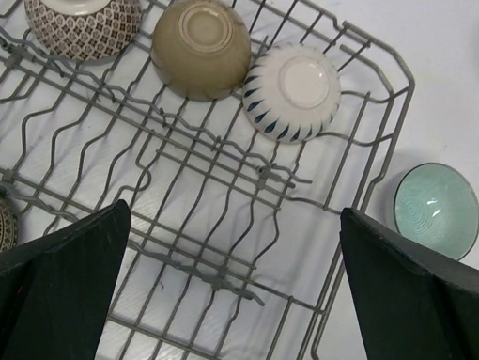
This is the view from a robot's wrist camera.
tool tip to the patterned bowl at (82, 4), distance please
Reply in plain English. The gap is 30.2 centimeters.
Is the teal bowl at (436, 206) less than 20 centimeters away from the gripper tips or not? Reply YES or NO. NO
